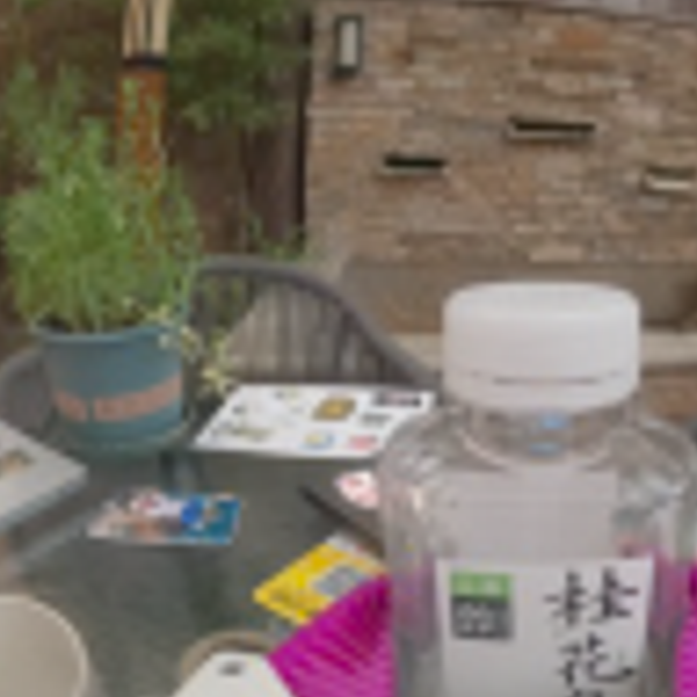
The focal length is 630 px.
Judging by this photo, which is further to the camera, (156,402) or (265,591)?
(156,402)

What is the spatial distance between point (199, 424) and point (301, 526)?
199 mm

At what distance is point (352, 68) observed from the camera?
2.934 meters

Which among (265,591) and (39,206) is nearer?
(265,591)

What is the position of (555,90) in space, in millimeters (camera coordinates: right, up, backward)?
(1002, 1323, -2925)

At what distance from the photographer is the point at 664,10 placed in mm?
2789

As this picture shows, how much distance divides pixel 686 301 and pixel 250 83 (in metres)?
2.508

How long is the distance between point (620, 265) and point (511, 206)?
667mm

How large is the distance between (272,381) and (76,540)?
1.131 ft

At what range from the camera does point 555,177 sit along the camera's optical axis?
3040 mm

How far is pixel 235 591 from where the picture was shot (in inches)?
13.71

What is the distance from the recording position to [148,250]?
515mm

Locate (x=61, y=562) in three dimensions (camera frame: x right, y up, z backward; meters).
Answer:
(-0.197, -0.136, -0.363)

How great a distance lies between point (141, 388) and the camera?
0.509m

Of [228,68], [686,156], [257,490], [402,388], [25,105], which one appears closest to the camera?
[257,490]

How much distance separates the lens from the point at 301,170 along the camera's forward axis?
3.138m

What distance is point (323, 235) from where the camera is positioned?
10.537 ft

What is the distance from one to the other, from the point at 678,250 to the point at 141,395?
3284 millimetres

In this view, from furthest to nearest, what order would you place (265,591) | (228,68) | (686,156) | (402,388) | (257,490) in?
(686,156) > (228,68) > (402,388) > (257,490) > (265,591)

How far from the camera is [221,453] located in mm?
525

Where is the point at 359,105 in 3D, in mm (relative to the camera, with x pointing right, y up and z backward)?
(8, 1200, -3020)

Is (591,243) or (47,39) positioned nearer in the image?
(47,39)

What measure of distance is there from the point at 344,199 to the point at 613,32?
166.3 cm
